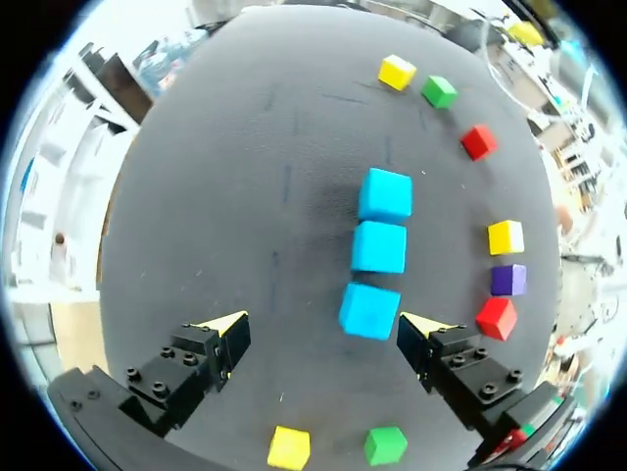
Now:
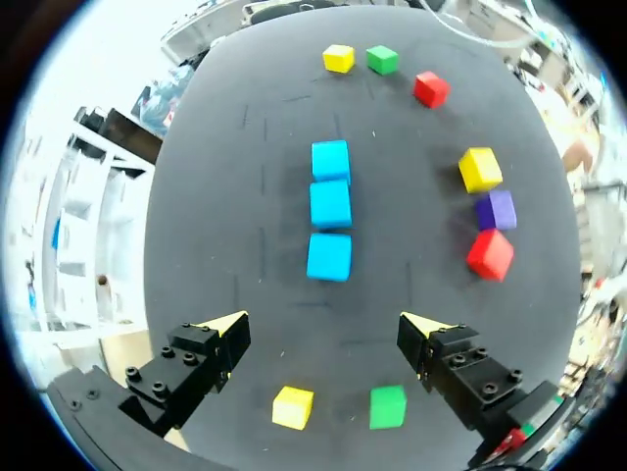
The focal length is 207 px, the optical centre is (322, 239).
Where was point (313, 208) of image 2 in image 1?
[363, 250]
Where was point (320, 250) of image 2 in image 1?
[364, 304]
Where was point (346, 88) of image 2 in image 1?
[397, 108]
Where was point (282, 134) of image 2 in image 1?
[321, 138]
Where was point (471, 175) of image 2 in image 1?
[502, 242]
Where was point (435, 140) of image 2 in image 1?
[473, 195]
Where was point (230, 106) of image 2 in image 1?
[257, 81]
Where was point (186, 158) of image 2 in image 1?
[186, 129]
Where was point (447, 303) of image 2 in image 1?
hidden
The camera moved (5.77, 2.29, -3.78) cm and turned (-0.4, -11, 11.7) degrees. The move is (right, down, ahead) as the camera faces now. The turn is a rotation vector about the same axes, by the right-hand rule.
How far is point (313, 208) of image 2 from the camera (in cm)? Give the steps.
In image 1: (363, 250)
Lens distortion: small
Corrected for the turn = (363, 250) rotated by (0.4, 11, -11.7) degrees = (408, 236)
Parallax in x = 408 - 313 = 95 px
Pixels from centre = 408 - 322 = 86 px
Depth = (focal length · move right - pixels from centre · move ahead) / parallax = (207 · 5.77 - 86 · (-3.78)) / 95 = (1194.39 - (-325.08)) / 95 = 1519.47 / 95 = 16.0 cm
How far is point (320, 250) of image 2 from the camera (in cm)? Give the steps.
In image 1: (364, 304)
Lens distortion: small
Corrected for the turn = (364, 304) rotated by (0.4, 11, -11.7) degrees = (421, 292)
Parallax in x = 421 - 320 = 101 px
Pixels from centre = 421 - 322 = 99 px
Depth = (focal length · move right - pixels from centre · move ahead) / parallax = (207 · 5.77 - 99 · (-3.78)) / 101 = (1194.39 - (-374.22)) / 101 = 1568.61 / 101 = 15.5 cm
